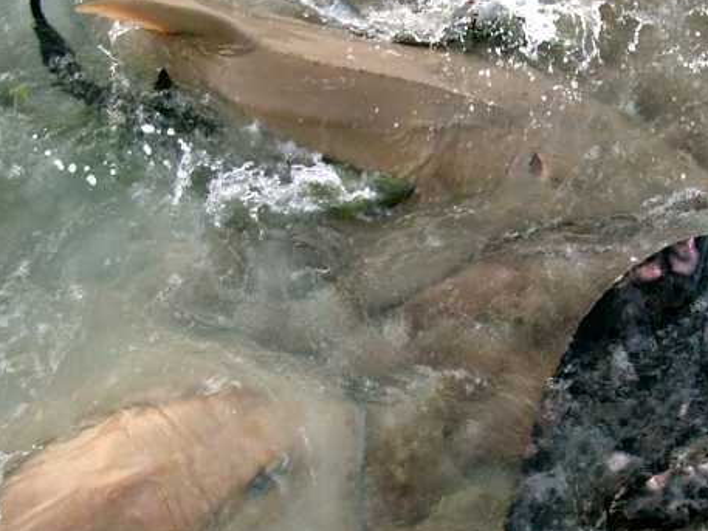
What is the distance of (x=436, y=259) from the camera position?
15.1ft

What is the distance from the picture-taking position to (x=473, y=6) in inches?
205

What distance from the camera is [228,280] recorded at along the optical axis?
468cm

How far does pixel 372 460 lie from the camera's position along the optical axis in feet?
13.4

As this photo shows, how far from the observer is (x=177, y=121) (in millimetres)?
5122

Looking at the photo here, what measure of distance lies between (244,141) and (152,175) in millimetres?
452

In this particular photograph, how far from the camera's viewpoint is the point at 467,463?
4037mm

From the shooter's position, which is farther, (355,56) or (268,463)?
(355,56)

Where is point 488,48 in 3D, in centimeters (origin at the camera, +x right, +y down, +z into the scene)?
(68, -109, 510)

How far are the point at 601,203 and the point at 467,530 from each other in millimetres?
1636

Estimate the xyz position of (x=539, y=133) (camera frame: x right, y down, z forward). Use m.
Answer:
(0.86, -0.61, 4.69)

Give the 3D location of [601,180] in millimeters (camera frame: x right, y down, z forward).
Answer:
(1144, -395, 4624)

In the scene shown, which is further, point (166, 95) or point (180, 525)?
point (166, 95)

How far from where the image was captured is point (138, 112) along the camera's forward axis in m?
5.18

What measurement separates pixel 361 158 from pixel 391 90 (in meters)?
0.34

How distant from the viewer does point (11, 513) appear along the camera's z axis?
12.6 ft

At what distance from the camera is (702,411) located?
12.2ft

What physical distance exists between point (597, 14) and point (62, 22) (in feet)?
9.09

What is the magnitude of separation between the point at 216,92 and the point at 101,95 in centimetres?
59

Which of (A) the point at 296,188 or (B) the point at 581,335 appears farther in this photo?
(A) the point at 296,188

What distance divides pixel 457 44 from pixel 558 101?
2.17 feet
